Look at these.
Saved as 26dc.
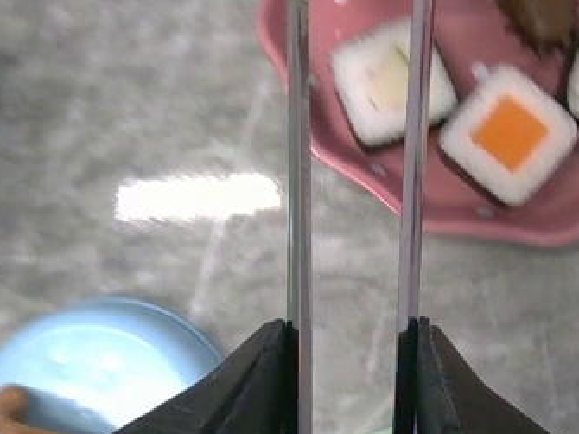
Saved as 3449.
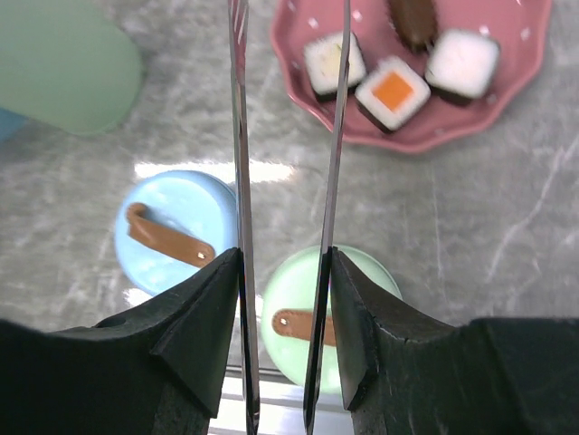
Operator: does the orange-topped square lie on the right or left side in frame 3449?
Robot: right
